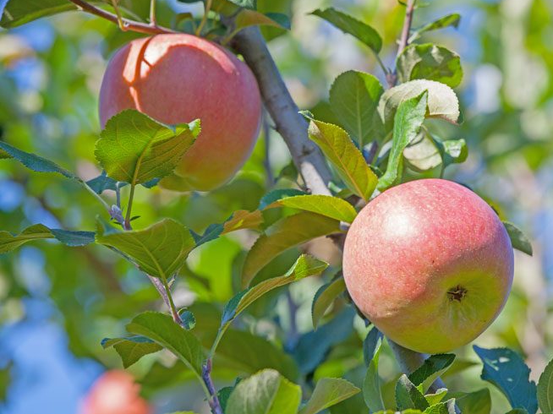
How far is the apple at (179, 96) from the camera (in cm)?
124.6
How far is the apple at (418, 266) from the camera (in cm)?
118.6
